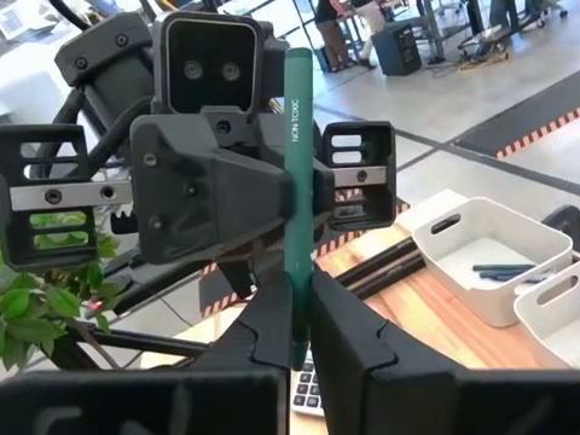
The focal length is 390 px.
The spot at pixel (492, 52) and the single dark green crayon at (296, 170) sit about 5.081 meters from each other.
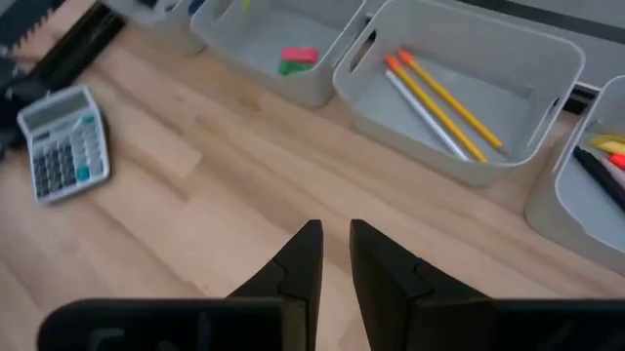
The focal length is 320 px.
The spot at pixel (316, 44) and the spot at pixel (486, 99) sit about 0.232 meters from each other.
